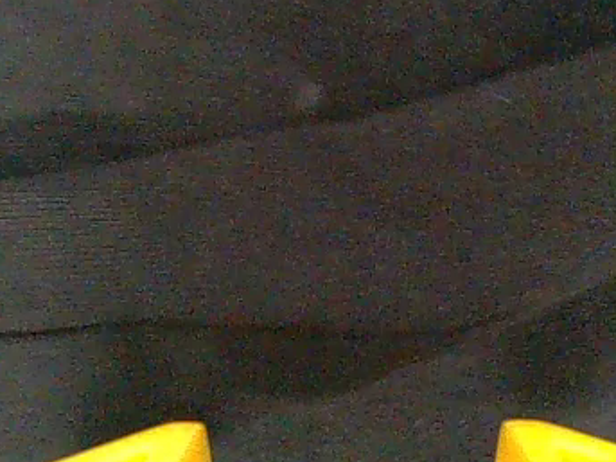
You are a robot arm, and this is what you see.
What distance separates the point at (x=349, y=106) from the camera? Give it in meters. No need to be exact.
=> roughly 0.10 m
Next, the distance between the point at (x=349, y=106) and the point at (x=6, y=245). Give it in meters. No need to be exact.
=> roughly 0.05 m
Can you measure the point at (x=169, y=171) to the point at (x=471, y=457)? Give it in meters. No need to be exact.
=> roughly 0.06 m
